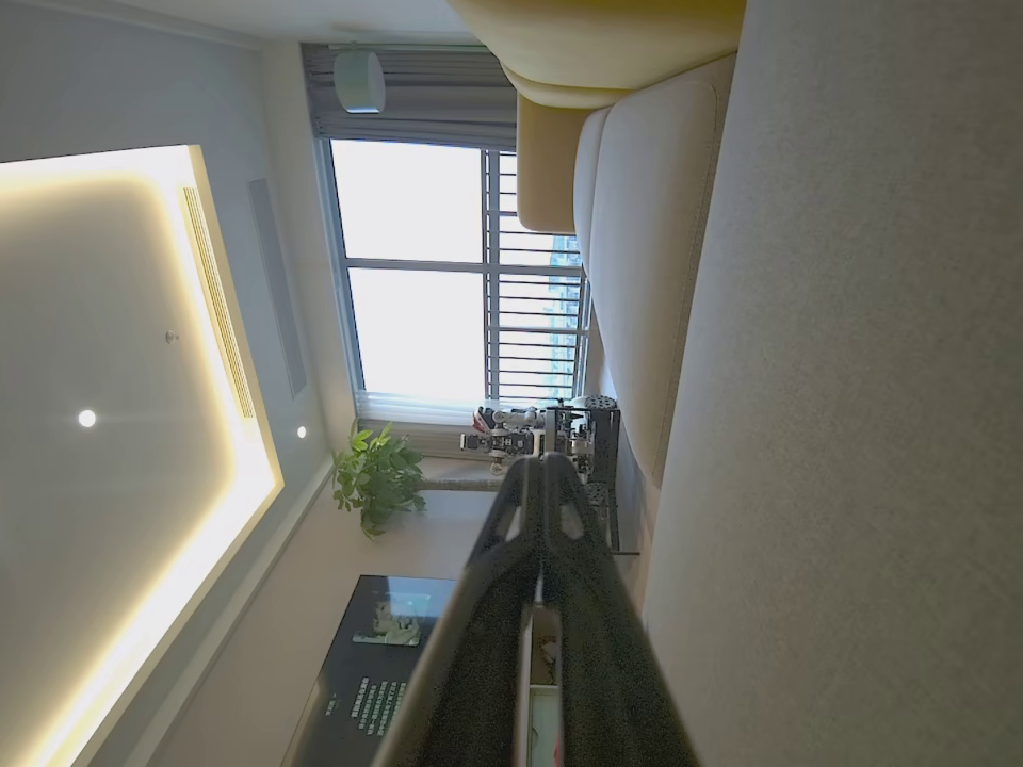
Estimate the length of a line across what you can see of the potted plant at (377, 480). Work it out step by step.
Physical span ≈ 65.1 cm
Edges: (375, 436), (381, 532)
Apparent span = √((381 - 375)² + (532 - 436)²) = 96 px
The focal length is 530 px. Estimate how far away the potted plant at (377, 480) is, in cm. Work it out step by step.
Depth = focal length · physical span / apparent span = 530 · 65.1 / 96 = 359.4 cm
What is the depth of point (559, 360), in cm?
396.5
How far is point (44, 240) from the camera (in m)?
1.844
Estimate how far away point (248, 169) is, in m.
2.977
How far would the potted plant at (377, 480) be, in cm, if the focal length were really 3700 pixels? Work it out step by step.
Depth = focal length · physical span / apparent span = 3700 · 65.1 / 96 = 2509.1 cm
